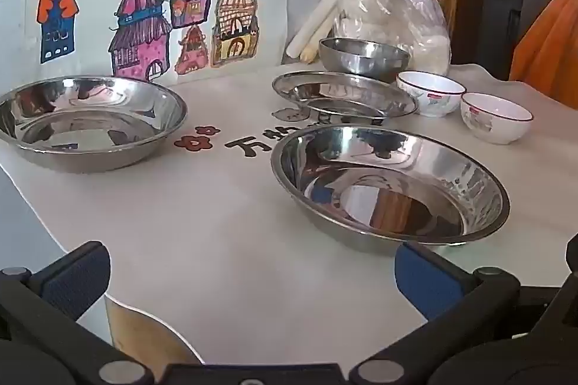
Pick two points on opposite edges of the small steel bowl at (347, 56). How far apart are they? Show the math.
Real span ≈ 11.7 cm
Opposite edges: (319, 50), (406, 66)
Span in pixels = √((406 − 319)² + (66 − 50)²) = 88 px
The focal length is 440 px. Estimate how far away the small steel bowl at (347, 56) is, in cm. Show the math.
Depth = focal length × real span ÷ span in pixels = 440 × 11.7 ÷ 88 = 58.5 cm
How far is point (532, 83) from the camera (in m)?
0.885
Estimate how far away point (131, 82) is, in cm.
41.0
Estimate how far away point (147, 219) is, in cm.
26.4
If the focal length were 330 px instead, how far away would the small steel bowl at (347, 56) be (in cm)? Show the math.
Depth = focal length × real span ÷ span in pixels = 330 × 11.7 ÷ 88 = 43.9 cm
